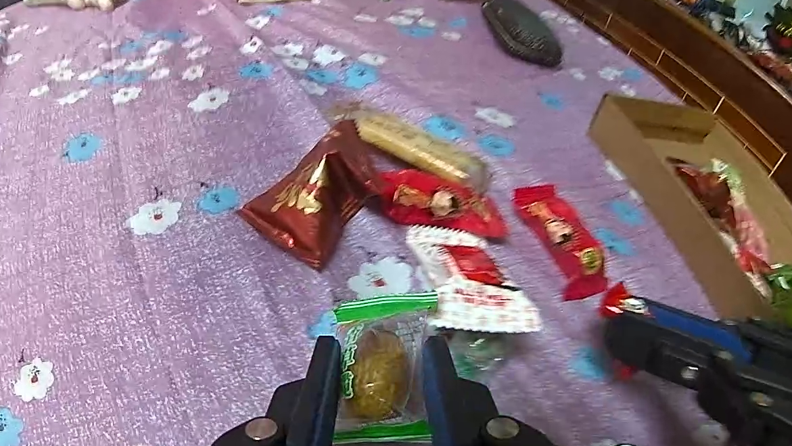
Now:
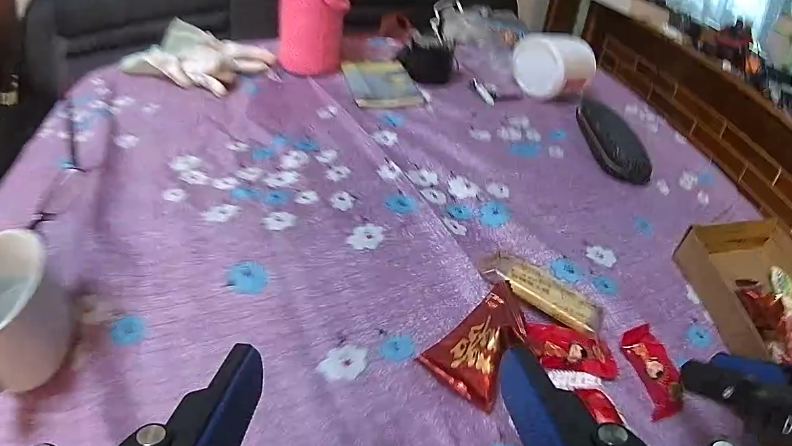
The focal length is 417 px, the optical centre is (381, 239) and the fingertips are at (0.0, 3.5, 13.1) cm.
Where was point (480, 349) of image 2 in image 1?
[304, 186]
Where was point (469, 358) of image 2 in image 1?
[291, 198]
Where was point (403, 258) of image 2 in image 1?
[245, 116]
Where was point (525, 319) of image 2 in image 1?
[373, 164]
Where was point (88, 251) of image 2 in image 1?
out of view
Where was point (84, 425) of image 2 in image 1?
out of view
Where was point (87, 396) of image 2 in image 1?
out of view
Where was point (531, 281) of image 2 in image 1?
[390, 127]
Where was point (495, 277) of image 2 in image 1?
[341, 120]
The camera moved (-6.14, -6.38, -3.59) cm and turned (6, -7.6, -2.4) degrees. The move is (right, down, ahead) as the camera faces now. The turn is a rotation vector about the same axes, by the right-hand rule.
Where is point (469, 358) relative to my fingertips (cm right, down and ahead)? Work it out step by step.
Same point in image 1: (291, 198)
Lens distortion: small
With the camera's turn undone = (291, 198) rotated by (-6, 7.6, 2.4) degrees = (349, 240)
Disparity in x = 349 - 469 = -120 px
Pixels from centre = 349 - 381 = -32 px
Depth = (focal length * move right - pixels from centre * move ahead) / disparity = (417 * (-6.14) - (-32) * (-3.59)) / (-120) = (-2560.38 - 114.88) / (-120) = -2675.26 / (-120) = 22.3 cm
Right of the camera ≈ 4.9 cm
Down from the camera ≈ 6.6 cm
Offset = (right, down, depth) - fingertips = (4.9, 6.6, 22.3) - (0.0, 3.5, 13.1) = (4.9, 3.1, 9.2) cm
Between the fingers? no
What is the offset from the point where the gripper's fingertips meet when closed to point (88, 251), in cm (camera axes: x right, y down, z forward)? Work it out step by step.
Same point in image 1: out of view, so can't triangulate
Depth ≈ 24.4 cm
Right of the camera ≈ -20.9 cm
Down from the camera ≈ 0.9 cm
Offset = (right, down, depth) - fingertips = (-20.9, 0.9, 24.4) - (0.0, 3.5, 13.1) = (-20.9, -2.6, 11.3) cm
Between the fingers? no
